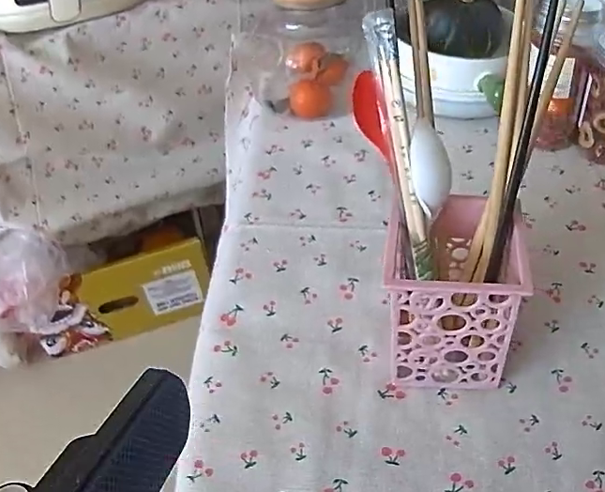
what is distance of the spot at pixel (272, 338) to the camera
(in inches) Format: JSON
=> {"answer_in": 15.4}
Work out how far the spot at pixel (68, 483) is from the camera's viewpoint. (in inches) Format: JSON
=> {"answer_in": 3.2}
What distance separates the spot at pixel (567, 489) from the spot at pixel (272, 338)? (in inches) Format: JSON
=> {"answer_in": 8.4}
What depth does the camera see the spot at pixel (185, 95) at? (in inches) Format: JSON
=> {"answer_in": 26.9}
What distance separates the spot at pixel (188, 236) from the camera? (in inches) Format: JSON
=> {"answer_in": 30.6}
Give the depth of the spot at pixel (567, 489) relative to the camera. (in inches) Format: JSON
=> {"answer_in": 11.2}
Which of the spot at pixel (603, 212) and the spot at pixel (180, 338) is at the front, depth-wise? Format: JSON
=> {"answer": "spot at pixel (603, 212)"}
